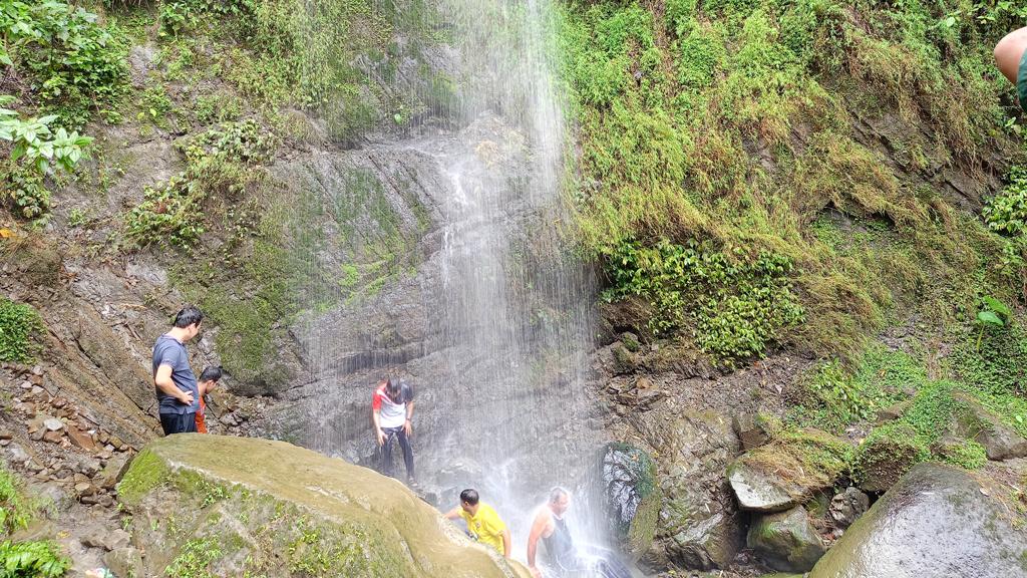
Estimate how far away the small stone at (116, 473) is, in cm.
426.6
